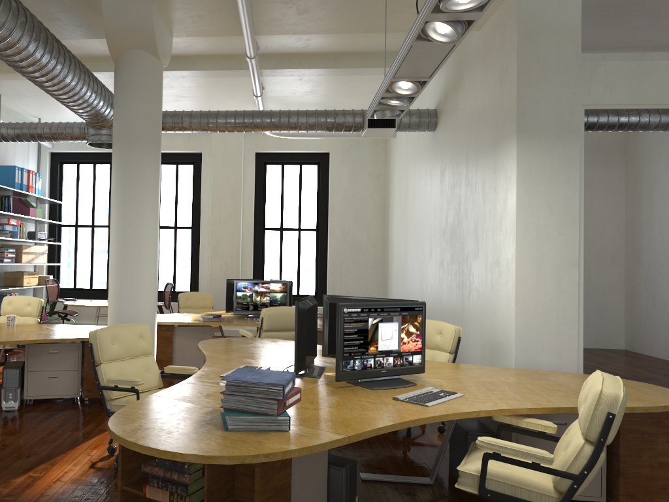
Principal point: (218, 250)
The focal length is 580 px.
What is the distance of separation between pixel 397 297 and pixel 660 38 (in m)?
5.37

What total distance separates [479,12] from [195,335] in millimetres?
5773

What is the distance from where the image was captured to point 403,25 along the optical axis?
6238 millimetres

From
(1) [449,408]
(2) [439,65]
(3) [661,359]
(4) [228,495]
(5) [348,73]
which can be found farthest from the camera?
(3) [661,359]

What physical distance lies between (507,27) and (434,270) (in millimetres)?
3510

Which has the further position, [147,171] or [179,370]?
[147,171]

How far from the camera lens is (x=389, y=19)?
20.1ft

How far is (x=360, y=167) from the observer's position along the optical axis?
1220cm

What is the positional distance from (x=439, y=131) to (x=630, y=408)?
17.1ft

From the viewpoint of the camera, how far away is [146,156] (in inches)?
236

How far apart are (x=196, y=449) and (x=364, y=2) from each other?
4.88 metres

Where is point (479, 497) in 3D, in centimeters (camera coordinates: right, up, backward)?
(175, -165, -389)

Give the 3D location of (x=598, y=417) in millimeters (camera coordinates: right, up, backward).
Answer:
(1744, -763, -2660)

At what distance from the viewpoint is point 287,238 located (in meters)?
20.0

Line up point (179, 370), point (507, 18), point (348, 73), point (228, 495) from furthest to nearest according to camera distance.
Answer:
point (348, 73) → point (507, 18) → point (179, 370) → point (228, 495)

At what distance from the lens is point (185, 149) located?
12639mm

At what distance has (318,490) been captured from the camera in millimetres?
3152

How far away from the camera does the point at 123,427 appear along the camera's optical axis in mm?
2764

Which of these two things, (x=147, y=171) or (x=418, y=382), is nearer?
(x=418, y=382)

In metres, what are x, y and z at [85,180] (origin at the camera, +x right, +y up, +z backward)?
(-4.27, 2.28, -18.63)

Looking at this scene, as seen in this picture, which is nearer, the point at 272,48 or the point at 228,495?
the point at 228,495

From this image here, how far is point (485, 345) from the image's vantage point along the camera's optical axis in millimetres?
5962

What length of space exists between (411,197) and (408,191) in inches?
9.8
